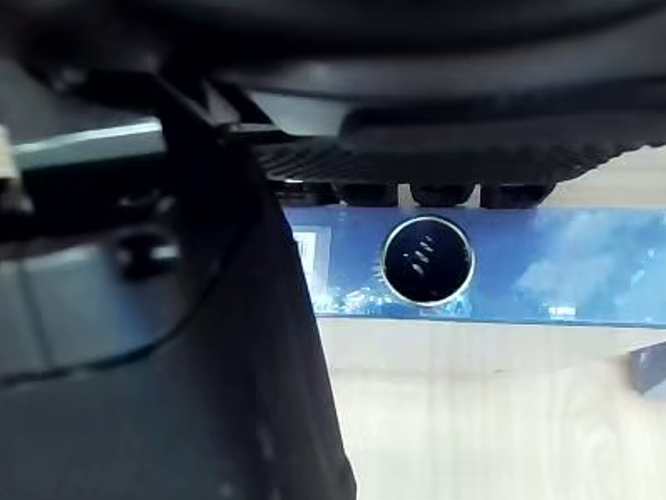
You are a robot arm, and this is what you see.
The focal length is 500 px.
Q1. Check if the pale wooden shelf at (579, 467) is closer to camera than the blue folder at (531, 260).
A1. no

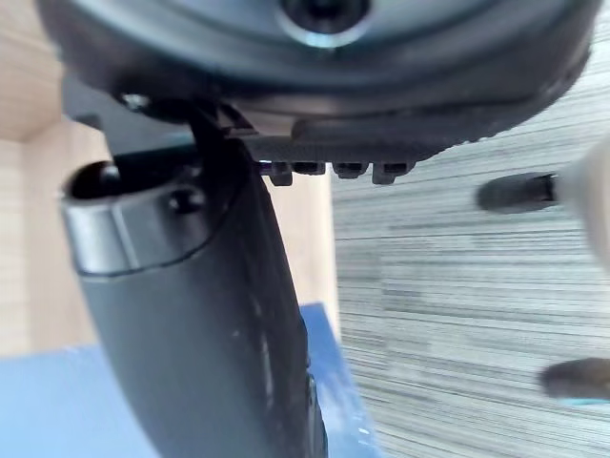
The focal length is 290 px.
Q2. Check if the spot at (84, 280) is closer to camera than the spot at (468, 427).
A2. yes

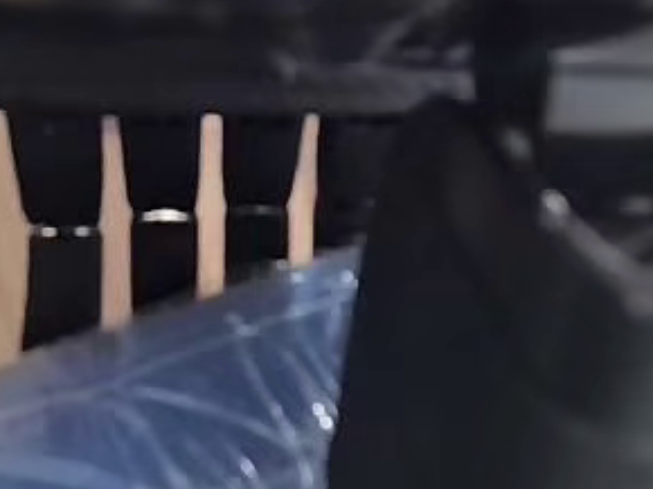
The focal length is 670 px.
Q3. Check if the spot at (275, 55) is closer to camera than the spot at (147, 397).
A3. yes

